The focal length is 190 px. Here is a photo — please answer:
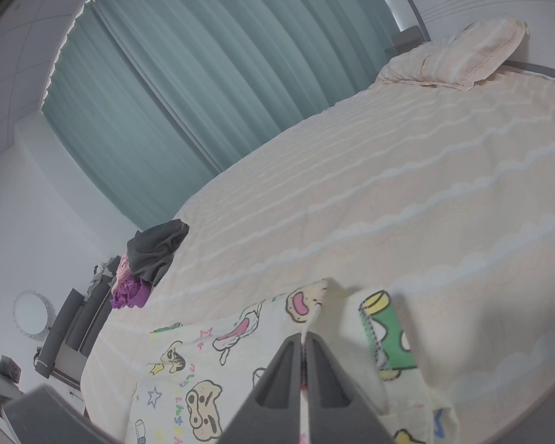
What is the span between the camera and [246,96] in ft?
4.036

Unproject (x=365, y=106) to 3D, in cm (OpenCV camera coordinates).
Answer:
(29.7, -41.7, 56.1)

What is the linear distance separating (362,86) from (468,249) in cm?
149.9

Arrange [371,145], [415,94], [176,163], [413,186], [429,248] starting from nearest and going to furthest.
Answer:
[429,248] → [413,186] → [371,145] → [415,94] → [176,163]

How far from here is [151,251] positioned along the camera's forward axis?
1.715 feet

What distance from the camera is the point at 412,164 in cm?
20.1

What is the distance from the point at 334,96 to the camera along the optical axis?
3.779 ft

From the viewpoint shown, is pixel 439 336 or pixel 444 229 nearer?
pixel 439 336

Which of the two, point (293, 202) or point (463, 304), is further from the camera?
point (293, 202)

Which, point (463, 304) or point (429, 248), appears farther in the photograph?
point (429, 248)

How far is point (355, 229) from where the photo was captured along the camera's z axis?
0.184 m

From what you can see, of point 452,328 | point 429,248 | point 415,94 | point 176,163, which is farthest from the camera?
point 176,163

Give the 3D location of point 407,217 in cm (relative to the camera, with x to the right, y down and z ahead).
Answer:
(12.3, -0.6, 15.3)

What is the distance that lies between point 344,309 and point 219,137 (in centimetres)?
161.5

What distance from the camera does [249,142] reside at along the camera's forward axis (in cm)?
144.6

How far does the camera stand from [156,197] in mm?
1896

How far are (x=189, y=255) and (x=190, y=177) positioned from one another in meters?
1.481

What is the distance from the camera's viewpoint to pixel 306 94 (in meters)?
1.173

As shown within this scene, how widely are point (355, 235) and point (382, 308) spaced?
9.7cm

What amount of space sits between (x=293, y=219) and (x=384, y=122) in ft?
1.034

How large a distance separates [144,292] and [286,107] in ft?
4.473

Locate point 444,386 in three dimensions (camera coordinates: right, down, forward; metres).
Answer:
(0.088, 0.087, 0.052)

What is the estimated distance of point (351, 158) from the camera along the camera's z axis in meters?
0.313
